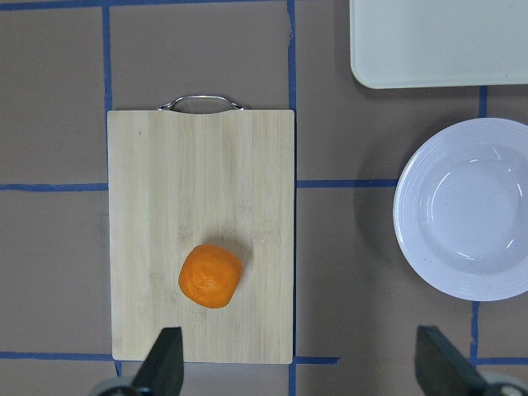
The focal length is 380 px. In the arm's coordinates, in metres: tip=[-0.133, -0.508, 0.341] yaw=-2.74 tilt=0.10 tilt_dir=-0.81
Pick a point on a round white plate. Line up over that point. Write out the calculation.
Round white plate: pixel (460, 212)
Where the gripper would land: (287, 238)
Offset right in the image ~ 0.222 m
Offset up in the image ~ 0.029 m
Image right, in the arm's axes = (cos(yaw), sin(yaw)) = (cos(-2.74), sin(-2.74)) = (-0.920, -0.391)
Image up, in the arm's axes = (-sin(yaw), cos(yaw)) = (0.391, -0.920)
Move = offset right * image right + offset up * image up = 0.222 * (-0.920, -0.391) + 0.029 * (0.391, -0.920) = (-0.193, -0.113) m
Goal = tip + move = (-0.133, -0.508) + (-0.193, -0.113) = (-0.326, -0.621) m
Distance to move = sqrt((-0.193)**2 + (-0.113)**2) = 0.224 m
Lined up to begin with (within 0.02 m)? 0.224 >= 0.02, so no
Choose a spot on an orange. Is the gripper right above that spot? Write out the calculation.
Orange: pixel (211, 270)
Where the gripper would land: (287, 238)
Offset right in the image ~ -0.087 m
Offset up in the image ~ -0.026 m
Image right, in the arm's axes = (cos(yaw), sin(yaw)) = (cos(-2.74), sin(-2.74)) = (-0.920, -0.391)
Image up, in the arm's axes = (-sin(yaw), cos(yaw)) = (0.391, -0.920)
Move = offset right * image right + offset up * image up = -0.087 * (-0.920, -0.391) + (-0.026) * (0.391, -0.920) = (0.070, 0.058) m
Goal = tip + move = (-0.133, -0.508) + (0.070, 0.058) = (-0.063, -0.450) m
Distance to move = sqrt(0.070**2 + 0.058**2) = 0.091 m
Lined up (within 0.02 m)? 0.091 >= 0.02, so no
